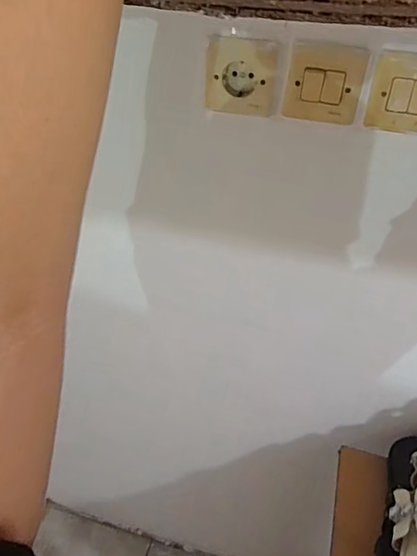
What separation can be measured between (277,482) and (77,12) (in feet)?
4.385

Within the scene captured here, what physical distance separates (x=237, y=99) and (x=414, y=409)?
573 millimetres

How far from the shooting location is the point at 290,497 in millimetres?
1286

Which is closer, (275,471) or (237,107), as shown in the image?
(237,107)

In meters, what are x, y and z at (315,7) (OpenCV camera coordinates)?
(0.041, -0.103, 0.179)

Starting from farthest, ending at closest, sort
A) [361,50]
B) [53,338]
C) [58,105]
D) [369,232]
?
[369,232]
[361,50]
[53,338]
[58,105]

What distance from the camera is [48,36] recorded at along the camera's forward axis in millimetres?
150

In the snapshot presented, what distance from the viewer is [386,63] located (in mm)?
471

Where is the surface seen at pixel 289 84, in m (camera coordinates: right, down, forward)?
(0.087, -0.208, 0.507)

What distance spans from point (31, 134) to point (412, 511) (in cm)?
69.1

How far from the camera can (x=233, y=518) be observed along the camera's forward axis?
1.353m

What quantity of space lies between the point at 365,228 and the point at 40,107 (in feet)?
1.665

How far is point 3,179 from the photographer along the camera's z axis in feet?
0.506

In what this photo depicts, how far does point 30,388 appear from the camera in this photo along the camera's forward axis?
0.184 m

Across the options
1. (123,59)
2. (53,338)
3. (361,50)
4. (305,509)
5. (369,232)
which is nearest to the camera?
(53,338)

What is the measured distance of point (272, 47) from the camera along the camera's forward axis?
0.488 metres

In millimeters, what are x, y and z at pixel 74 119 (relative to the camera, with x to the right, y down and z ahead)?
(-49, -57, 170)

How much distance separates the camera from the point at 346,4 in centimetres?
17.7

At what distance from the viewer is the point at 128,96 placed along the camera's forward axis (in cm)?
56.8

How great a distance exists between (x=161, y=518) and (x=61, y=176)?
141.6 centimetres

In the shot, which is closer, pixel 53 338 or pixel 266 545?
pixel 53 338

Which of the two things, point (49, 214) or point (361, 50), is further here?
point (361, 50)

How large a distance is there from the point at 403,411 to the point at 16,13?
819 mm
